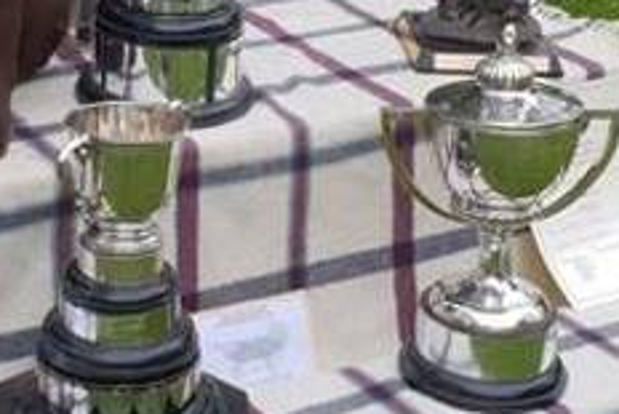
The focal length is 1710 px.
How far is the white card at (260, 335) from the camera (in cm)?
246.7
